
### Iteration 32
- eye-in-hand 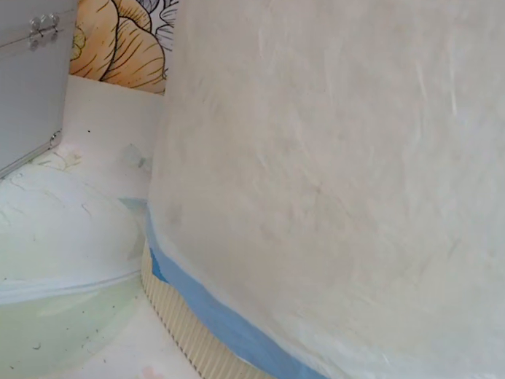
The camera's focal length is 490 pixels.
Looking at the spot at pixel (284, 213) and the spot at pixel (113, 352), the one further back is the spot at pixel (113, 352).
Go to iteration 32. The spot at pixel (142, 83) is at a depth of 590 millimetres.

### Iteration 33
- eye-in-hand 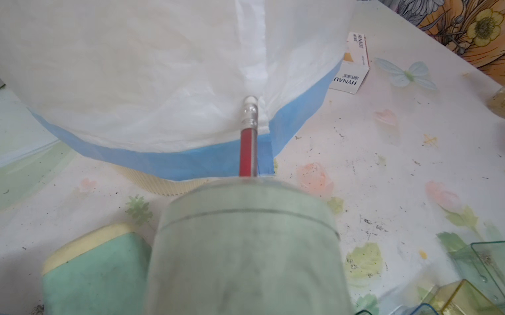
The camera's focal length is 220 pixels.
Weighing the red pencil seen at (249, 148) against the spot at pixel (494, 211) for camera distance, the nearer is the red pencil seen at (249, 148).

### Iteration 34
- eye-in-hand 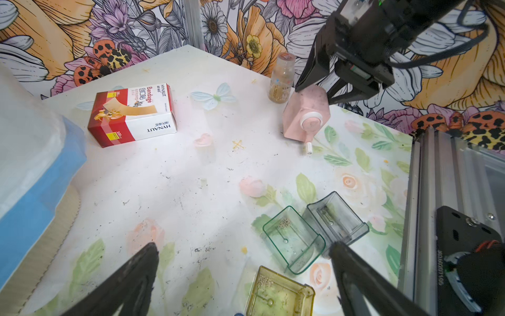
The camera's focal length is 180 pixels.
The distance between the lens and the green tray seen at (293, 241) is 238 millimetres.
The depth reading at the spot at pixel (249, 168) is 310 millimetres.

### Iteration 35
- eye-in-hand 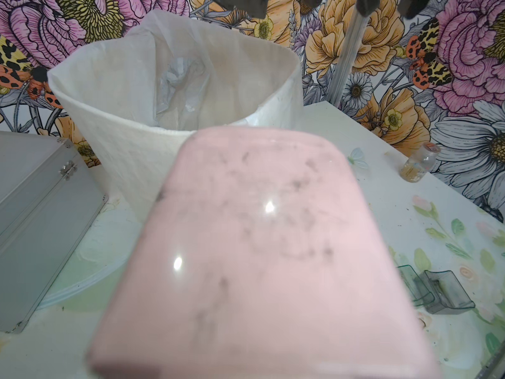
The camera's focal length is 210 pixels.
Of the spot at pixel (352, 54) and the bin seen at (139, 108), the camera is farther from the spot at pixel (352, 54).
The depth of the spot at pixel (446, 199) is 539 millimetres.
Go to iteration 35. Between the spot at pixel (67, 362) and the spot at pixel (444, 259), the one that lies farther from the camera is the spot at pixel (444, 259).
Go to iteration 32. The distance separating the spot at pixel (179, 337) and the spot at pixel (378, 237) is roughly 197 millimetres.
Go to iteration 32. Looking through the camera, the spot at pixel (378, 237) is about 199 millimetres away.
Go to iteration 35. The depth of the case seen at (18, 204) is 306 millimetres.
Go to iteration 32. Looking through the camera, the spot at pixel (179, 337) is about 346 millimetres away.
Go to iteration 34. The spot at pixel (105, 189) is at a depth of 270 millimetres.
